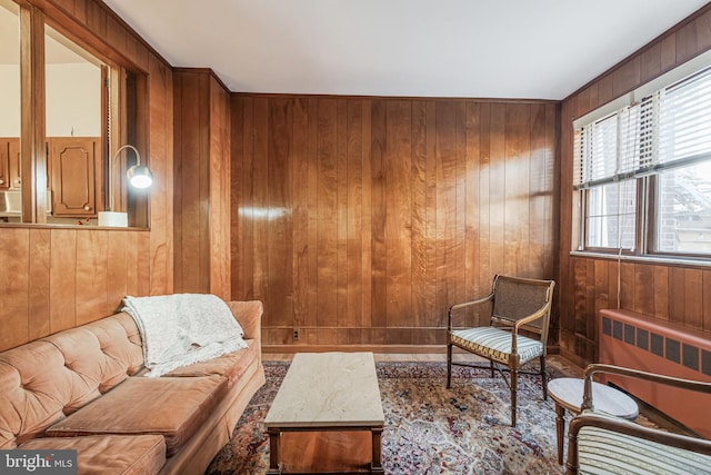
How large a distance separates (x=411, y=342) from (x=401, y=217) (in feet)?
4.30

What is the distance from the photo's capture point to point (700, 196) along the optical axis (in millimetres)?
1948

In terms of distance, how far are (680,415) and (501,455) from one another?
105 centimetres

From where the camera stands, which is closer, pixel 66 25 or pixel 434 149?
pixel 66 25

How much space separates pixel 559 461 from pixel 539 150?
274 cm

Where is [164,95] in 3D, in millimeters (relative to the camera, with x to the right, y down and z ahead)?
(-1631, -1217, 2537)

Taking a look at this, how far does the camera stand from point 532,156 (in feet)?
10.3

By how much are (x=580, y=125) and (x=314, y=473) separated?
351 cm

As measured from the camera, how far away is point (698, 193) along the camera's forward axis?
6.43 feet

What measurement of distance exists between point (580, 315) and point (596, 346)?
305 millimetres

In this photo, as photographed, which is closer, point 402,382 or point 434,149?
point 402,382

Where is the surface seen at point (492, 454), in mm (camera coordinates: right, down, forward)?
(787, 1243, 1701)

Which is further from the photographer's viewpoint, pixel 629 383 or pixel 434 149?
pixel 434 149

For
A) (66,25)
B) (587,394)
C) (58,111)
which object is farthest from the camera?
(58,111)

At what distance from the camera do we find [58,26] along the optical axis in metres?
1.79

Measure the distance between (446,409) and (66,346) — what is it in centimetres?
229

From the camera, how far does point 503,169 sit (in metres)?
3.12

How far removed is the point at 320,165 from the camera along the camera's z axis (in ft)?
10.1

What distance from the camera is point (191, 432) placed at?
1418mm

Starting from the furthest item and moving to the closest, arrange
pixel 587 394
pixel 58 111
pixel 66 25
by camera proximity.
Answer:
pixel 58 111, pixel 66 25, pixel 587 394

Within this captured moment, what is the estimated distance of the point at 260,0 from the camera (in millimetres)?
1807

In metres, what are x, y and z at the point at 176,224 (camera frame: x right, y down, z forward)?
(-1.60, -0.12, 2.64)

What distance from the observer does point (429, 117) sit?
122 inches
